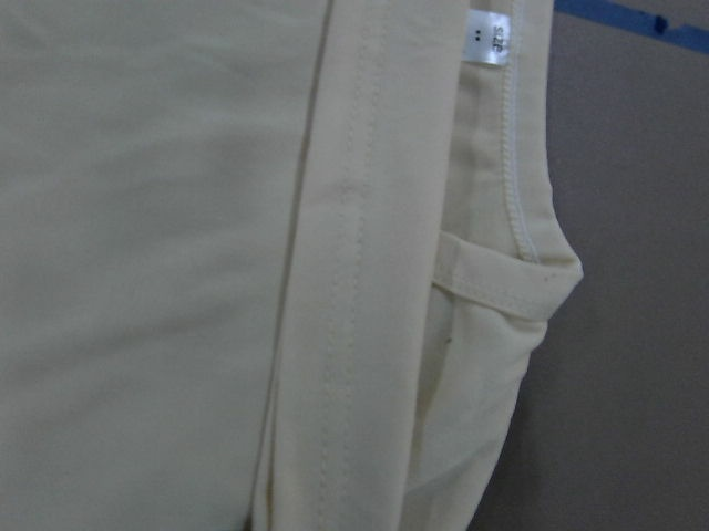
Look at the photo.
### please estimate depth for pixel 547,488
Depth: 0.164 m.

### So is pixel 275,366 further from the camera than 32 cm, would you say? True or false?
False

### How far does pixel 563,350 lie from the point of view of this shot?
Its depth is about 0.172 m.

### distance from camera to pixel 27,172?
About 0.153 m from the camera.

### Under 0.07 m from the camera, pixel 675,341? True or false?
False

